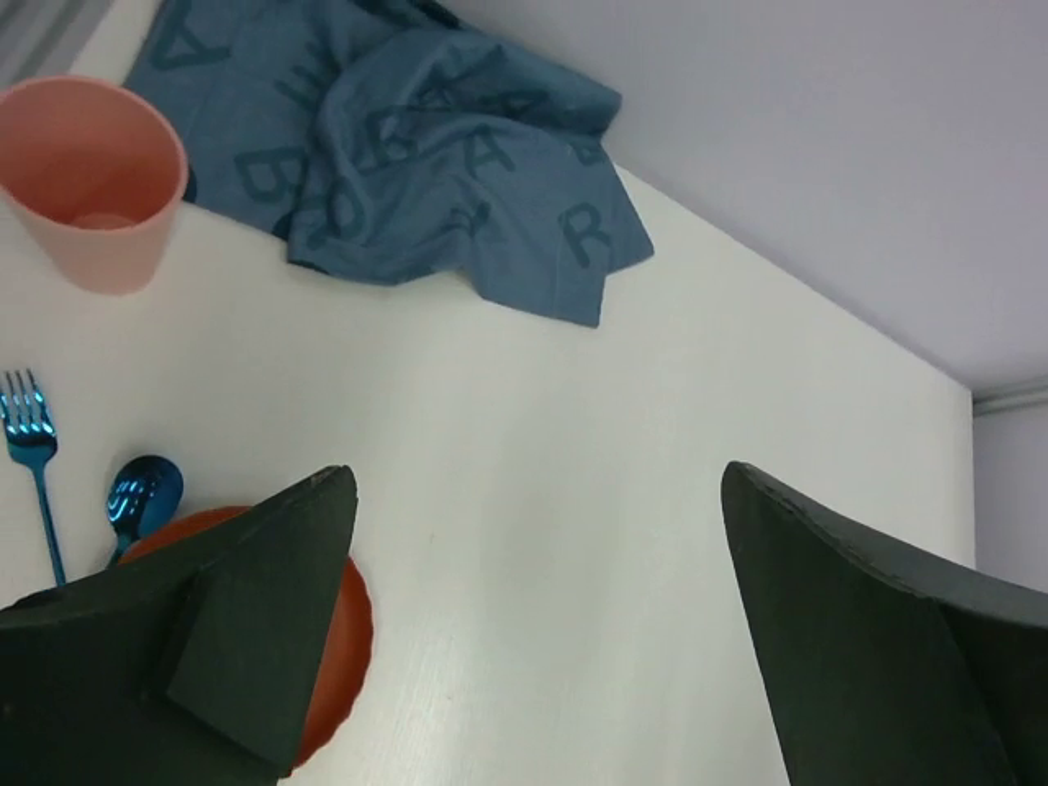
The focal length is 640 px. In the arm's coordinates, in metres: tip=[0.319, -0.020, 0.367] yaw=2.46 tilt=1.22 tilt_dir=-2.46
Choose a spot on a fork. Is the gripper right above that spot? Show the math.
Fork: pixel (30, 434)
Going straight down, the gripper lands at: (287, 550)
Error right in the picture ≈ -0.158 m
Error up in the picture ≈ 0.063 m
Picture right, in the arm's axes = (cos(yaw), sin(yaw)) = (cos(2.46), sin(2.46)) = (-0.777, 0.630)
Picture up, in the arm's axes = (-sin(yaw), cos(yaw)) = (-0.630, -0.777)
Move = error right × picture right + error up × picture up = -0.158 × (-0.777, 0.630) + 0.063 × (-0.630, -0.777) = (0.083, -0.148) m
Goal = tip + move = (0.319, -0.020) + (0.083, -0.148) = (0.402, -0.168) m
Distance to move = √(0.083² + (-0.148)²) = 0.170 m
Lined up (within 0.02 m)? 0.170 ≥ 0.02, so no
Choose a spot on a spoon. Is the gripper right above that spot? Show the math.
Spoon: pixel (143, 500)
Going straight down, the gripper lands at: (287, 550)
Error right in the picture ≈ -0.091 m
Error up in the picture ≈ 0.025 m
Picture right, in the arm's axes = (cos(yaw), sin(yaw)) = (cos(2.46), sin(2.46)) = (-0.777, 0.630)
Picture up, in the arm's axes = (-sin(yaw), cos(yaw)) = (-0.630, -0.777)
Move = error right × picture right + error up × picture up = -0.091 × (-0.777, 0.630) + 0.025 × (-0.630, -0.777) = (0.055, -0.077) m
Goal = tip + move = (0.319, -0.020) + (0.055, -0.077) = (0.374, -0.097) m
Distance to move = √(0.055² + (-0.077)²) = 0.095 m
Lined up (within 0.02 m)? 0.095 ≥ 0.02, so no
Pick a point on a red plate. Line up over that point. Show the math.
Red plate: pixel (347, 650)
Going straight down, the gripper lands at: (287, 550)
Error right in the picture ≈ 0.047 m
Error up in the picture ≈ -0.067 m
Picture right, in the arm's axes = (cos(yaw), sin(yaw)) = (cos(2.46), sin(2.46)) = (-0.777, 0.630)
Picture up, in the arm's axes = (-sin(yaw), cos(yaw)) = (-0.630, -0.777)
Move = error right × picture right + error up × picture up = 0.047 × (-0.777, 0.630) + (-0.067) × (-0.630, -0.777) = (0.006, 0.082) m
Goal = tip + move = (0.319, -0.020) + (0.006, 0.082) = (0.325, 0.062) m
Distance to move = √(0.006² + 0.082²) = 0.082 m
Lined up to begin with (within 0.02 m)? 0.082 ≥ 0.02, so no
